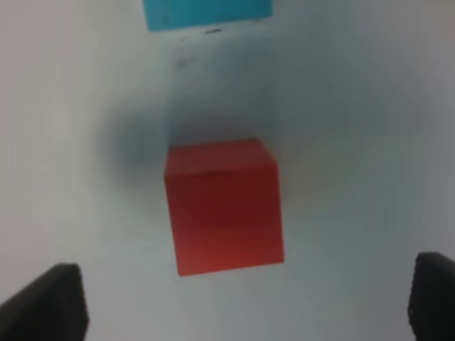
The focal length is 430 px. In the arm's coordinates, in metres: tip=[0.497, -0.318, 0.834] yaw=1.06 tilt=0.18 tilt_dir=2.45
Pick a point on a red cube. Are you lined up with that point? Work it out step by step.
Red cube: at (224, 206)
Going straight down, the gripper lands at: (229, 231)
Gap right in the picture ≈ -0.002 m
Gap up in the picture ≈ 0.010 m
Picture right, in the arm's axes = (cos(yaw), sin(yaw)) = (cos(1.06), sin(1.06)) = (0.489, 0.872)
Picture up, in the arm's axes = (-sin(yaw), cos(yaw)) = (-0.872, 0.489)
Move = gap right × picture right + gap up × picture up = -0.002 × (0.489, 0.872) + 0.010 × (-0.872, 0.489) = (-0.010, 0.003) m
New position = tip + move = (0.497, -0.318) + (-0.010, 0.003) = (0.487, -0.315) m
Length of the move = √((-0.010)² + 0.003²) = 0.010 m
Lined up (within 0.02 m)? 0.010 < 0.02, so yes
